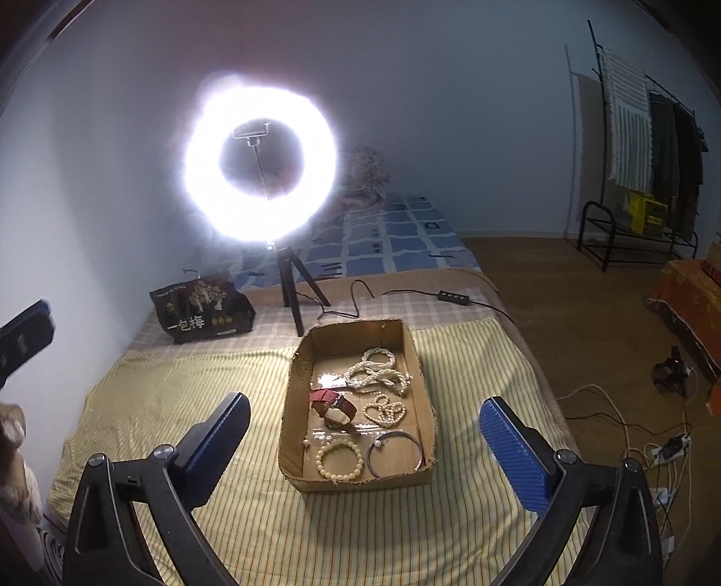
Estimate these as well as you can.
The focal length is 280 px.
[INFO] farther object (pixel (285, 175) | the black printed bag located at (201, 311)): black printed bag located at (201, 311)
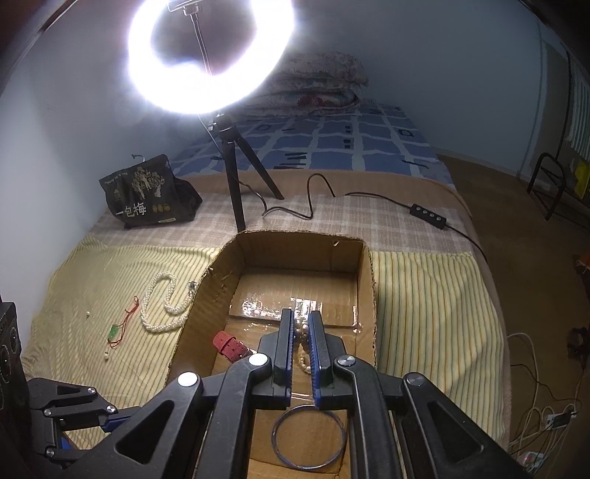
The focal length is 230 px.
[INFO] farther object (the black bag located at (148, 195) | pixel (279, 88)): pixel (279, 88)
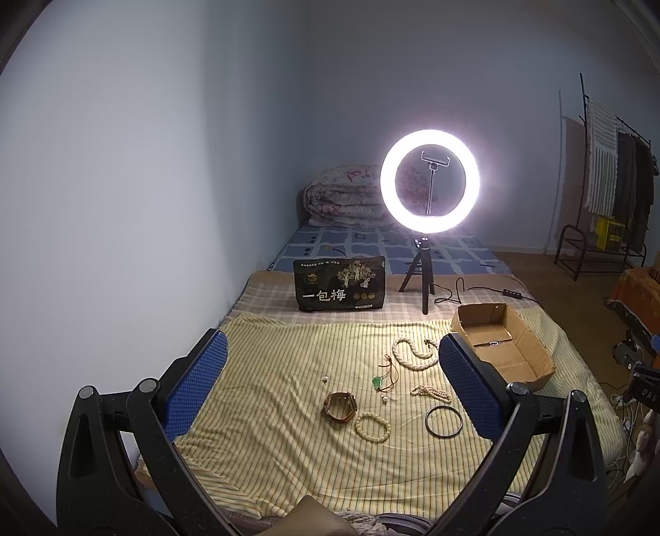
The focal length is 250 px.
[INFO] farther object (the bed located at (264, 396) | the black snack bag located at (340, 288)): black snack bag
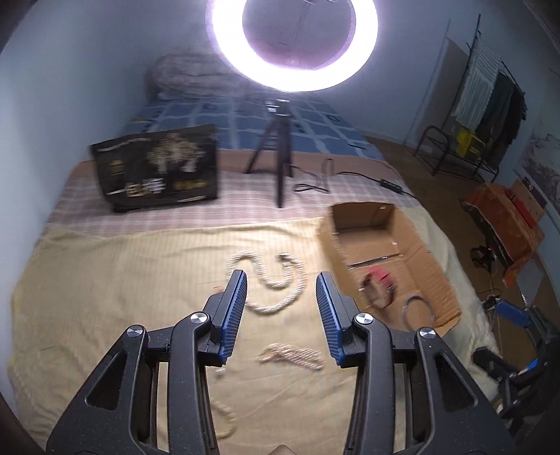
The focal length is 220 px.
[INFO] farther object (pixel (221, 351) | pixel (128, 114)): pixel (128, 114)
